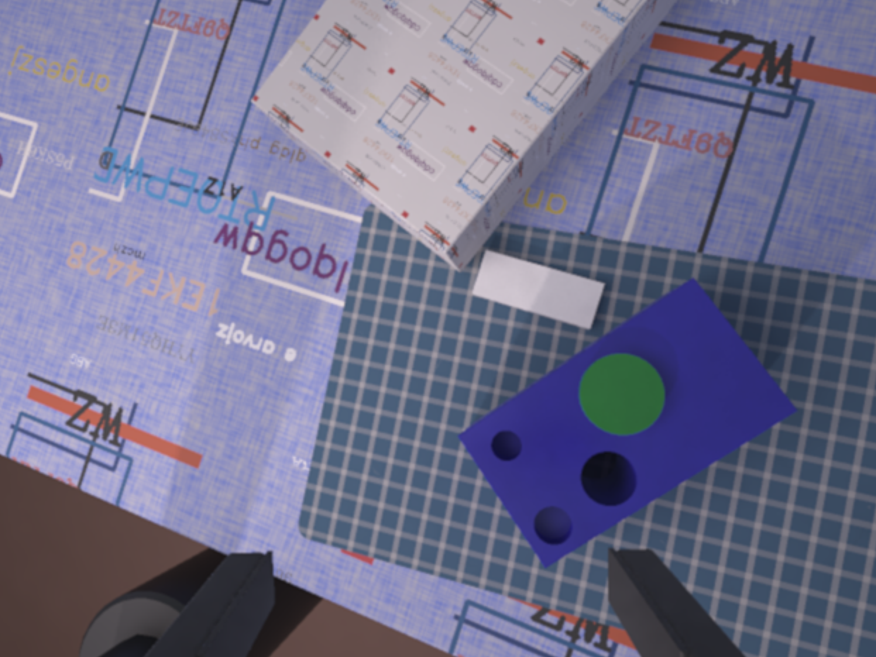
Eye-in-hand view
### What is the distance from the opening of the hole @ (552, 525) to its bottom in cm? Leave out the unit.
1.0

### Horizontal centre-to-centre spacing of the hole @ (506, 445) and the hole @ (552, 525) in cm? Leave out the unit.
3.9

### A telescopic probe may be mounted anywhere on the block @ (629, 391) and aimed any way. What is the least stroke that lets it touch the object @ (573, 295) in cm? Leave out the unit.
0.7

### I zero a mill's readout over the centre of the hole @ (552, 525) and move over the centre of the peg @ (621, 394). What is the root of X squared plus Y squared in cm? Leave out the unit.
6.4

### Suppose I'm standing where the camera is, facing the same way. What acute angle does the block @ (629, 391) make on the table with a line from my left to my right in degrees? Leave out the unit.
34

